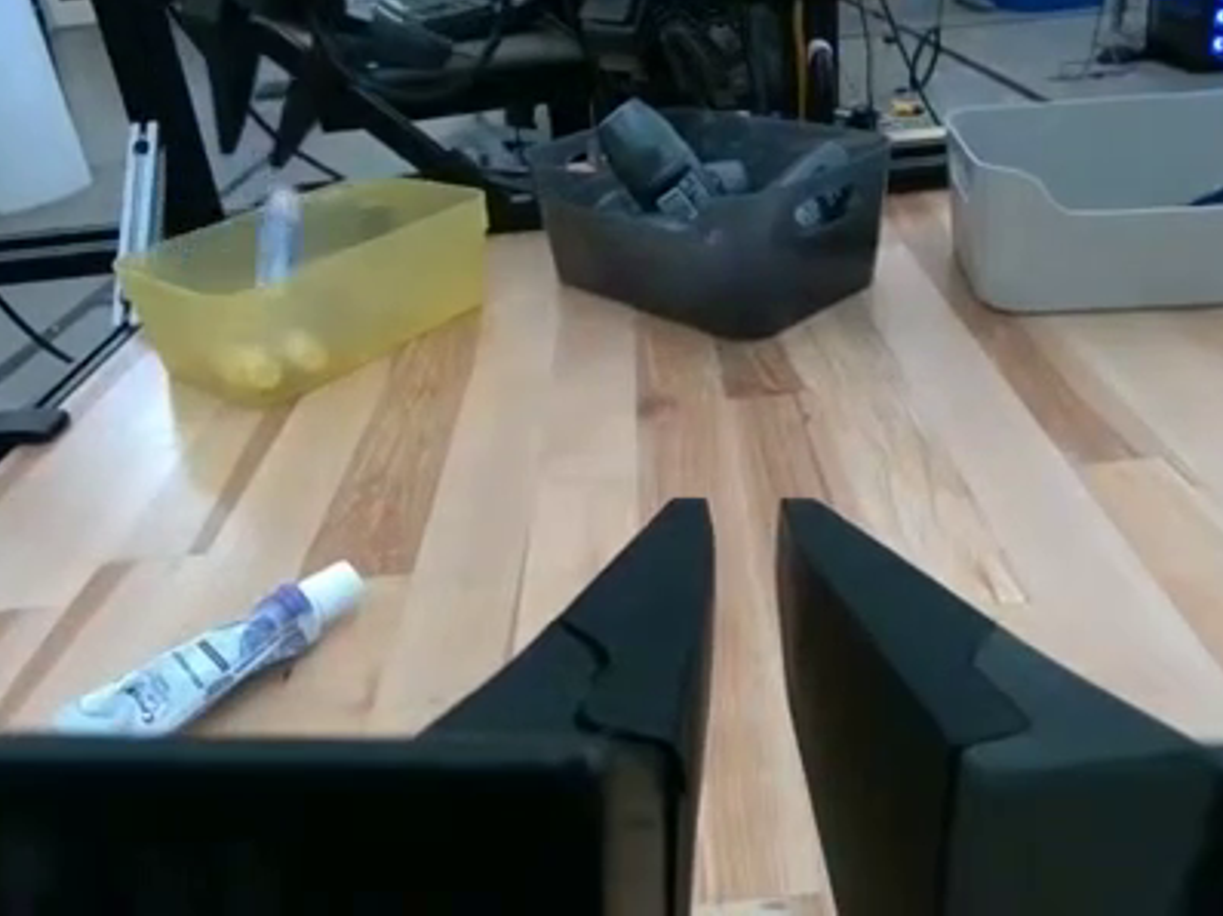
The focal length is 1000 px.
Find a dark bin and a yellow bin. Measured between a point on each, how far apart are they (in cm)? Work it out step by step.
Dark bin: pixel (742, 272), depth ≈ 51.4 cm
Yellow bin: pixel (256, 342), depth ≈ 50.6 cm
Difference in the image plane ≈ 25.0 cm
Depth difference = 51.4 - 50.6 = 0.8 cm
Total distance = √(difference in the image plane² + depth difference²) = √(25.0² + 0.8²) = 25.0 cm
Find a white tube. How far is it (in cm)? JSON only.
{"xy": [161, 696], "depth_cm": 31.2}
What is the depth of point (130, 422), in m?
0.523
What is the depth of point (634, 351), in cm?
54.2
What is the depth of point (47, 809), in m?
0.035
